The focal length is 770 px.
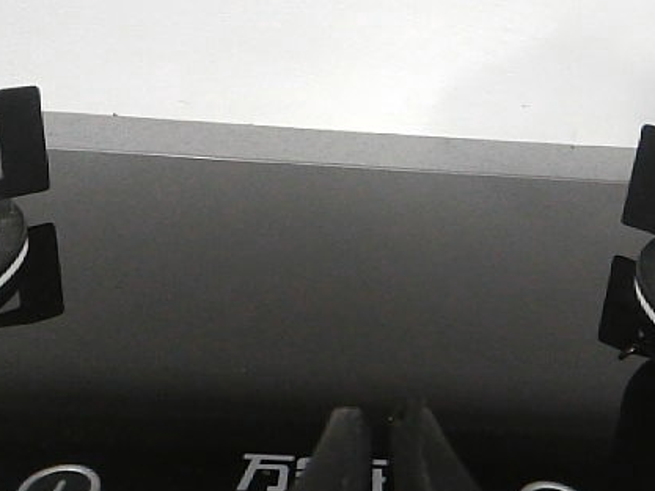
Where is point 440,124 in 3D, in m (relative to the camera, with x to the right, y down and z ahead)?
(0.081, -0.087, 0.550)

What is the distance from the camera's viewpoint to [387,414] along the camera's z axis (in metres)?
0.26

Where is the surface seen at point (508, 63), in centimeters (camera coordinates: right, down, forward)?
(12.5, -12.6, 52.9)

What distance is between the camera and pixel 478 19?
0.52m

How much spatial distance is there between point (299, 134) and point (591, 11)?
0.21m

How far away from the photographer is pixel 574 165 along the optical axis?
0.50 metres

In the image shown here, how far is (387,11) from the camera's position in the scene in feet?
1.70

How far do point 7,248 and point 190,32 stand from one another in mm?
248

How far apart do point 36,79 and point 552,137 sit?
362mm

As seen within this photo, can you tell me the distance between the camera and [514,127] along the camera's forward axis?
549 millimetres

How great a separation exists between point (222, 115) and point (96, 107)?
8.7 cm

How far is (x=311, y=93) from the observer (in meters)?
0.55

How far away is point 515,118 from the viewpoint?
1.789ft

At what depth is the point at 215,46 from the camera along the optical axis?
21.04 inches

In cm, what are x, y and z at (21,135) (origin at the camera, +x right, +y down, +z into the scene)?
(-13.9, -5.0, 36.7)

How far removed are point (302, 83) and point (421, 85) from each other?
0.08 metres

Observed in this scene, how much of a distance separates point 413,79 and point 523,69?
0.08 meters

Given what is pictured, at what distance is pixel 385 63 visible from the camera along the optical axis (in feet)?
1.75
